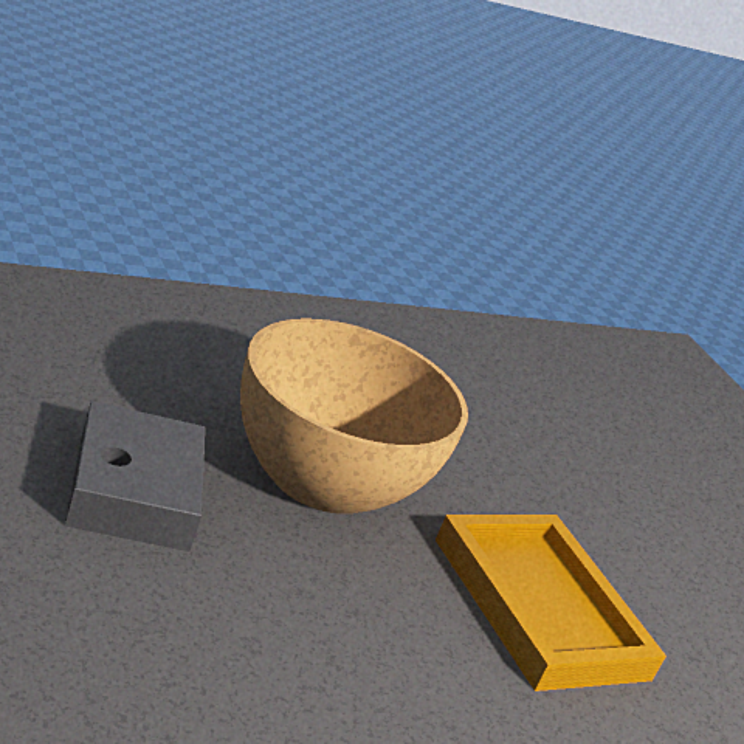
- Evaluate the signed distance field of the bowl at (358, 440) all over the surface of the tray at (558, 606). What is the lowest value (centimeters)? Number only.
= 1.7
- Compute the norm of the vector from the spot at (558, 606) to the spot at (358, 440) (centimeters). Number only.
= 11.9
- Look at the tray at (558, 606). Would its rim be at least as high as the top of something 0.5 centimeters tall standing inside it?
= yes
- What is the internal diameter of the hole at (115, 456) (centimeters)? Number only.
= 1.3
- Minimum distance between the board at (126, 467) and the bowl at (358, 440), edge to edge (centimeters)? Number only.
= 1.7
